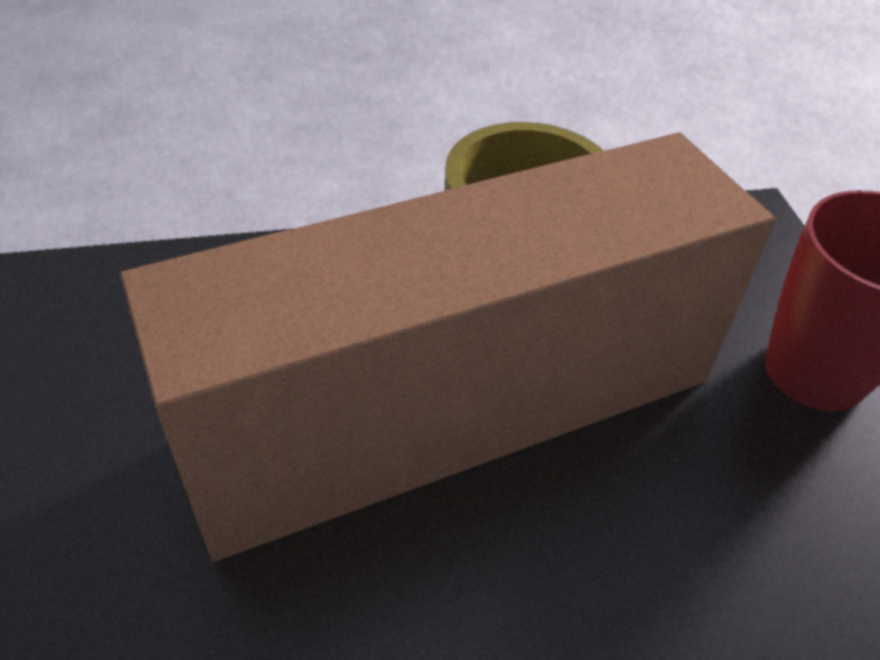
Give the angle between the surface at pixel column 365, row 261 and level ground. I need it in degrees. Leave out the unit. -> 0
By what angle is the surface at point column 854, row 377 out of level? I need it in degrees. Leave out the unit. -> 82
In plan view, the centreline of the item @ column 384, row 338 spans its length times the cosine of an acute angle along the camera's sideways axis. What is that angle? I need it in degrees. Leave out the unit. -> 24
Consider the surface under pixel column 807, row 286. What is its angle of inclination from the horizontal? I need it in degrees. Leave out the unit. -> 86
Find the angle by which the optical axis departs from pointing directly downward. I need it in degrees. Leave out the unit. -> 43
